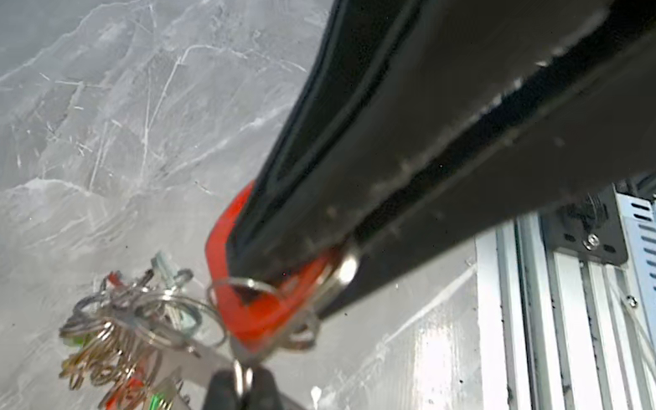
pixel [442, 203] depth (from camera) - 3.0 inches
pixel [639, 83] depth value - 2.6 inches
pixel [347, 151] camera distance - 2.9 inches
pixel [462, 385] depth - 18.5 inches
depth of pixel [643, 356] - 20.6 inches
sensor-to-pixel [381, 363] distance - 18.0 inches
